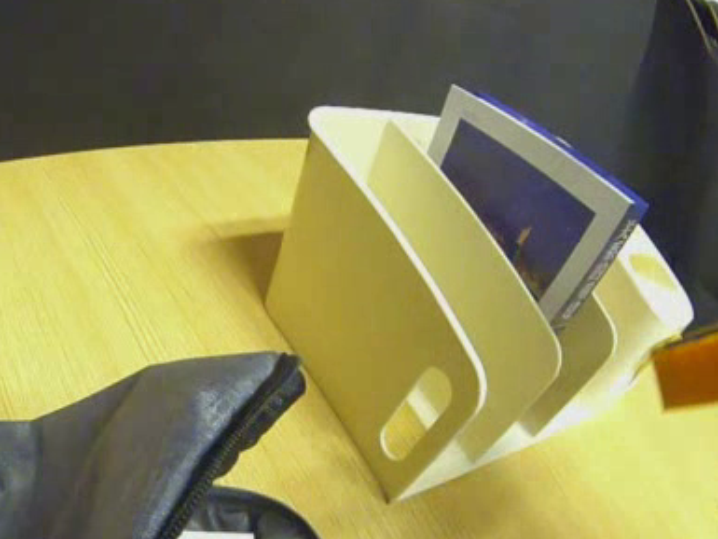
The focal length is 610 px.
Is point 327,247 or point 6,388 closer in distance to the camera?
point 6,388

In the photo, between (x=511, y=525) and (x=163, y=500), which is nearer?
(x=163, y=500)

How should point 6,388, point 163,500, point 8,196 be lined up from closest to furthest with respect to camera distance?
1. point 163,500
2. point 6,388
3. point 8,196

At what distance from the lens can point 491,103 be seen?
1.490ft

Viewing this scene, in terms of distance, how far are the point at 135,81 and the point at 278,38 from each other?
17.5 centimetres

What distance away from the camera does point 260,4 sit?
611 mm

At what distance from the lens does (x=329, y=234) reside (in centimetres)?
43.0

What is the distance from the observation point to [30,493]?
0.26 metres

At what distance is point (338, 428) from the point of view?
1.420 feet

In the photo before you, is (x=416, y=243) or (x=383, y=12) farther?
(x=383, y=12)

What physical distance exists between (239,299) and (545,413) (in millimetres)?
287

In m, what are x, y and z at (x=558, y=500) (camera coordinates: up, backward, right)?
(-0.198, -0.470, 0.192)

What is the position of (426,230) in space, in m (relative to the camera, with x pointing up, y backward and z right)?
(0.036, -0.471, 0.054)

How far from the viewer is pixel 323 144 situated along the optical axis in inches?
16.37

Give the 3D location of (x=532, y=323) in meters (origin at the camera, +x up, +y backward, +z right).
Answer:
(-0.032, -0.393, 0.119)

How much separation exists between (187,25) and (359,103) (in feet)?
0.83

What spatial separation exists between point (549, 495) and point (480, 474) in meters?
0.08

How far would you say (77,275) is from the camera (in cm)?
46.0

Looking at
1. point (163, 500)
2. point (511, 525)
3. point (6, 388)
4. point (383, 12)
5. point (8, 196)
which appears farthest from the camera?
point (383, 12)

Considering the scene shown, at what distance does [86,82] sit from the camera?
1.871 feet

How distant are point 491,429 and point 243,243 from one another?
302 mm

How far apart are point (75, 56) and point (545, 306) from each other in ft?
1.64

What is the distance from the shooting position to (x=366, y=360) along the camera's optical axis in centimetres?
41.3
